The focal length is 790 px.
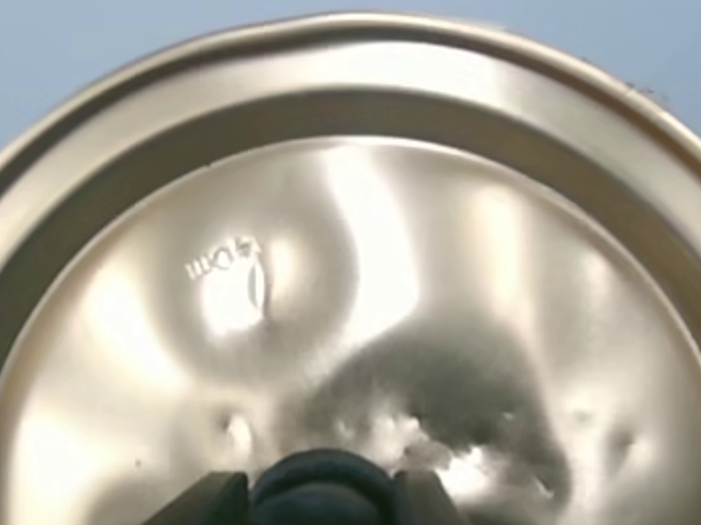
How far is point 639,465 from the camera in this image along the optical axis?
5.92 inches

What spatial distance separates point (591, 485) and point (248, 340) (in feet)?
0.249

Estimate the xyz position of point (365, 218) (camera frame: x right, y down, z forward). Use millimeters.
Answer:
(3, -9, 164)

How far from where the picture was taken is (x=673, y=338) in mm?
153

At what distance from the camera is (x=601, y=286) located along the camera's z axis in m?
0.156

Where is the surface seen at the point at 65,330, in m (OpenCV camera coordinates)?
(-0.061, 0.015, 0.173)

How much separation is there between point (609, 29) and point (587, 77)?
213 millimetres

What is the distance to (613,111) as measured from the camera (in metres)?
0.151

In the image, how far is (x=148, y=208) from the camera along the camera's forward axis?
17.3 centimetres

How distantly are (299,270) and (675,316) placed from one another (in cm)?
7.7

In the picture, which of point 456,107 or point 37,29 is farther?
point 37,29

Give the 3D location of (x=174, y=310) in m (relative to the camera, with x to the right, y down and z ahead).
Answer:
(-0.037, 0.010, 0.168)

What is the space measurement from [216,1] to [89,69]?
0.178 ft

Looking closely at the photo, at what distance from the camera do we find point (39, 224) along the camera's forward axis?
0.168m

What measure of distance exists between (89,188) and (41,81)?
16.0 cm

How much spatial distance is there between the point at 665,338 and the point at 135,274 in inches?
4.38

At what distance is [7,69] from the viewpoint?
305mm

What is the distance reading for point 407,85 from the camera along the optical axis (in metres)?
0.159

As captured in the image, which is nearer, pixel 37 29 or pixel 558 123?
pixel 558 123

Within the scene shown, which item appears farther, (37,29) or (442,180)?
(37,29)

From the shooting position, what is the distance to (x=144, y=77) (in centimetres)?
16.5
